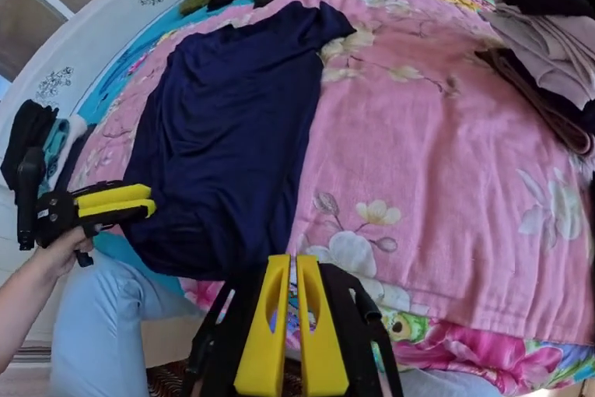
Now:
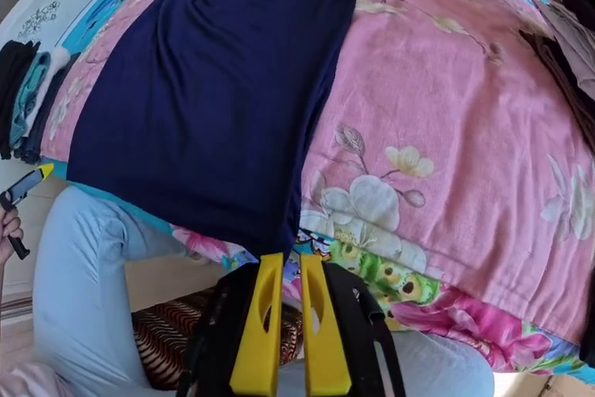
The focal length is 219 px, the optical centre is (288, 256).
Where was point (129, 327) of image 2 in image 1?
[144, 380]
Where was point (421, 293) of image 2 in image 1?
[411, 331]
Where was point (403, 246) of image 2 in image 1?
[385, 289]
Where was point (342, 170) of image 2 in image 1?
[321, 230]
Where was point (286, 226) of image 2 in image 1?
hidden
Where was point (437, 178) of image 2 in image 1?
[406, 223]
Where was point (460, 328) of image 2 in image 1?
[461, 360]
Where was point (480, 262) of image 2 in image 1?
[462, 292]
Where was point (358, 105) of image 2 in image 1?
[330, 171]
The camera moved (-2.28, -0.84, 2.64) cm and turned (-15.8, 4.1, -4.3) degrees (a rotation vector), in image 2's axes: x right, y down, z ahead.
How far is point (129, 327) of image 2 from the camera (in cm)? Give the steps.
In image 1: (144, 380)
Lens distortion: too large to triangulate
Depth by eye ≈ 30.1 cm
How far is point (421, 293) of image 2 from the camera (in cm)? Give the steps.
In image 1: (411, 331)
Lens distortion: too large to triangulate
Depth by eye ≈ 17.7 cm
